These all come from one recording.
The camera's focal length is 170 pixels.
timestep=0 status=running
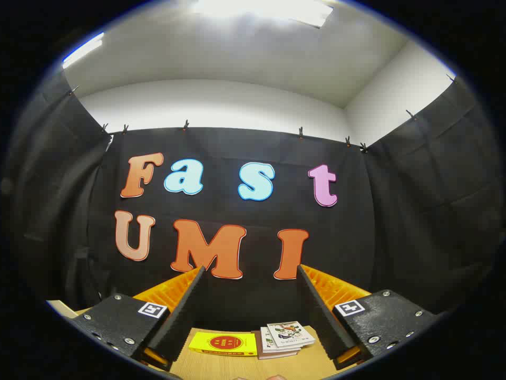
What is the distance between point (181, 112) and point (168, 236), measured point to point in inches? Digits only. 53.1
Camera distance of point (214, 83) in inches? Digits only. 65.8
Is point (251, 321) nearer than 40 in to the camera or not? yes
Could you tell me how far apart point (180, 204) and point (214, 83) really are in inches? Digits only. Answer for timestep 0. 69.9
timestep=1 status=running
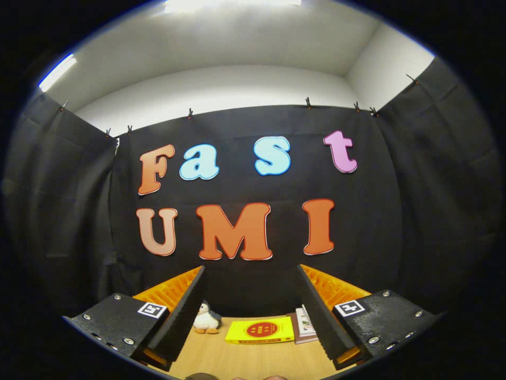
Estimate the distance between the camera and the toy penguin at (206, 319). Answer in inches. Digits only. 19.1
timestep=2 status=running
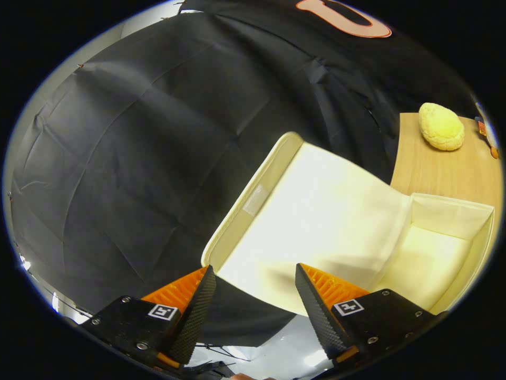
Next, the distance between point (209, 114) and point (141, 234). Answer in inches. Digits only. 19.0
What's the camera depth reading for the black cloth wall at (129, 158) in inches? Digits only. 16.1
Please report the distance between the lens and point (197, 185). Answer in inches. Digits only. 19.9
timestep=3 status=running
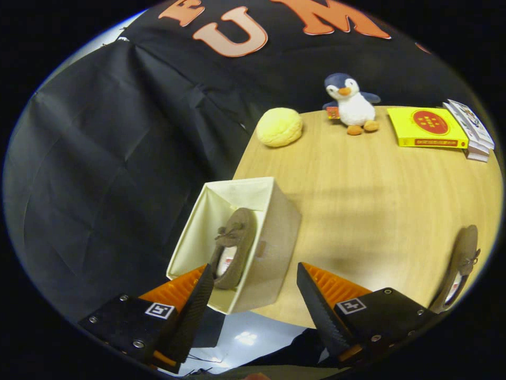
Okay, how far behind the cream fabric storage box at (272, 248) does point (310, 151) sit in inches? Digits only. 9.4
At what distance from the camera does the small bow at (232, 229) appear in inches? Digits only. 15.6
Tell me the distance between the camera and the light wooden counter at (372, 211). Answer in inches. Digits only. 12.4
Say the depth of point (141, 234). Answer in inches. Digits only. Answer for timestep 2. 17.1
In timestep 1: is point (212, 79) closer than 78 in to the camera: yes
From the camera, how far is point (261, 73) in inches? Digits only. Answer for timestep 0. 65.4
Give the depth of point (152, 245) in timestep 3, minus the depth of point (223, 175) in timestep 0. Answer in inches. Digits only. -7.6
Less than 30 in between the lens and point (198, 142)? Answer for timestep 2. yes
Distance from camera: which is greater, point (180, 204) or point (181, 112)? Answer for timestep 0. point (181, 112)
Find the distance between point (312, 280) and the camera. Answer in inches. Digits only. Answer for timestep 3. 4.1
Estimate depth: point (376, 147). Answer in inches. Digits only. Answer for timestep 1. 27.8
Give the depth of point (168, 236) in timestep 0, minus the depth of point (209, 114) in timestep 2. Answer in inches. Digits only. 10.5
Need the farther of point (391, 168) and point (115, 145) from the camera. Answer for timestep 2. point (391, 168)
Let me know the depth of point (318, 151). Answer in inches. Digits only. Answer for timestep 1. 31.3
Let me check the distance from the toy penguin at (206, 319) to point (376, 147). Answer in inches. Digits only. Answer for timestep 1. 47.4
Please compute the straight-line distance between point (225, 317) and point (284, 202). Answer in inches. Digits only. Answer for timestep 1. 28.0
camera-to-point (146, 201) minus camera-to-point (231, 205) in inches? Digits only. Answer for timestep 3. 9.0
